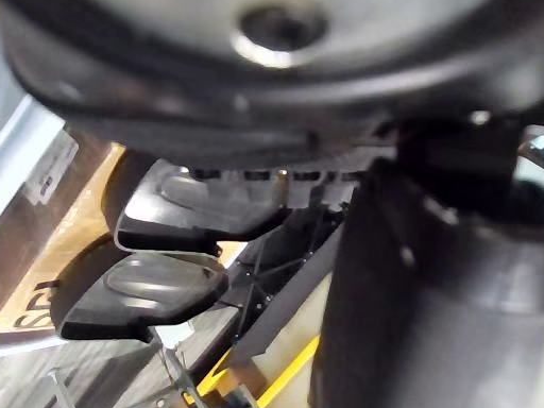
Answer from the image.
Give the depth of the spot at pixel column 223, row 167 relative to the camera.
6.1 centimetres.
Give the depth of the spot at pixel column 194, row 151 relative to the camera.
5.4 centimetres.
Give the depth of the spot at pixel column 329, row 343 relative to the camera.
6.2 centimetres.
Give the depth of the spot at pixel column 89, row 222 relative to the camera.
32.4 centimetres.
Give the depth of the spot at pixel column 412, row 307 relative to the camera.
4.5 centimetres.
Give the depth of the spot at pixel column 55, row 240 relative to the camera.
31.8 centimetres.
